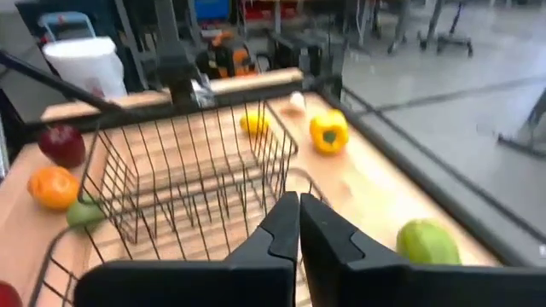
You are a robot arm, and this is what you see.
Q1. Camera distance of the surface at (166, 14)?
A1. Its depth is about 25.1 inches.

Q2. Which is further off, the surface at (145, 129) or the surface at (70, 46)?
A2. It's the surface at (70, 46).

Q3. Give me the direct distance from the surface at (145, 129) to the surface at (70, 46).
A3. I'd say 78.2 inches.

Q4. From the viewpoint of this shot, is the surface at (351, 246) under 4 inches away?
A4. yep

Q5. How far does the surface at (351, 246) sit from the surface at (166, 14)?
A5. That's roughly 28.5 inches.

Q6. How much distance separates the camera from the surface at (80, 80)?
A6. I'd say 78.5 inches.

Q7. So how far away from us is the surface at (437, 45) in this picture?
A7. Somewhere near 145.5 inches.

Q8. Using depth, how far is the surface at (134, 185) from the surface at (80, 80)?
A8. It's about 77.5 inches.

